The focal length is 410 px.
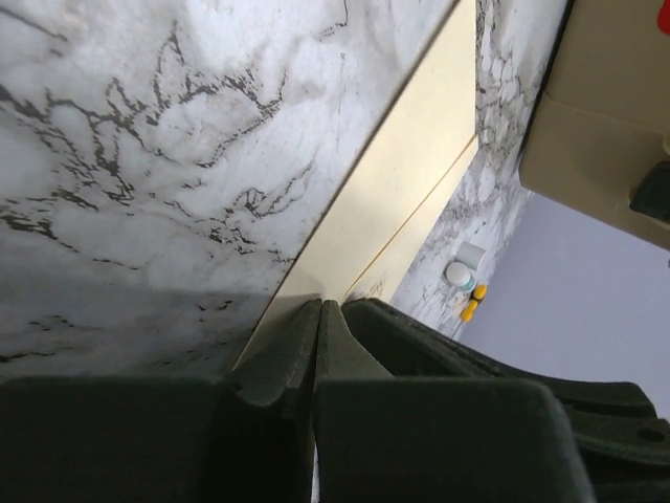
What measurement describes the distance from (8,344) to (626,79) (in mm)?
357

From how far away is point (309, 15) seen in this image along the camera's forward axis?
8.6 centimetres

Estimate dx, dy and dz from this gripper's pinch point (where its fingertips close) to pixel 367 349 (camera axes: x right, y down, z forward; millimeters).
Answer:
(19, 19, 20)

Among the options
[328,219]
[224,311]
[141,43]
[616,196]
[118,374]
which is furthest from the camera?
[616,196]

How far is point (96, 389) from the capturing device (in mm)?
33

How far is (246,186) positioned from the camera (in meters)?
0.09

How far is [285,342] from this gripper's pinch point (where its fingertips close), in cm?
4.8

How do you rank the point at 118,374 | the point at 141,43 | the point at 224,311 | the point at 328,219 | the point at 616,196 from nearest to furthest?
the point at 141,43 → the point at 118,374 → the point at 224,311 → the point at 328,219 → the point at 616,196

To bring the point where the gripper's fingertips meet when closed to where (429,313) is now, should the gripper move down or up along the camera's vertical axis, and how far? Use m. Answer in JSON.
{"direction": "down", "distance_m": 0.033}

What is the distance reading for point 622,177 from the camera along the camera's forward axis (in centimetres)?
32.6

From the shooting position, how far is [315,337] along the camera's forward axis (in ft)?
0.36

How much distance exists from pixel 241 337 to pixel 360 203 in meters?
0.06

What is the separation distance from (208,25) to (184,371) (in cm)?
8.0

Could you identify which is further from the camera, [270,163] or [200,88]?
[270,163]

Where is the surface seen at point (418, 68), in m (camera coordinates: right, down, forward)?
(0.027, -0.064, 0.138)

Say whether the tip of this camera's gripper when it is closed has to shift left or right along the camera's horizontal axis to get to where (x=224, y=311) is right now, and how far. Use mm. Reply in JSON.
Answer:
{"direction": "left", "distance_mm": 23}

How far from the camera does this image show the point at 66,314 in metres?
0.07

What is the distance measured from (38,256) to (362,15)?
8.8 centimetres

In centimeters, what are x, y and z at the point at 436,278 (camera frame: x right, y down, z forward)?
(7.6, 1.7, 32.2)

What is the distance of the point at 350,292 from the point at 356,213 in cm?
4.3

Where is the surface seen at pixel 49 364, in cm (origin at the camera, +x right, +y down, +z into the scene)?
(-5.1, 1.9, 7.2)

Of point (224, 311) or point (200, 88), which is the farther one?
point (224, 311)

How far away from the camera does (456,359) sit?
158 millimetres

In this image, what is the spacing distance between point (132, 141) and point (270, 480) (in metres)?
0.06

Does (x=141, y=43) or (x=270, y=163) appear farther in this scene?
(x=270, y=163)

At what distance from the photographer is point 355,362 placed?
3.46 inches

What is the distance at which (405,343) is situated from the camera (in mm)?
162
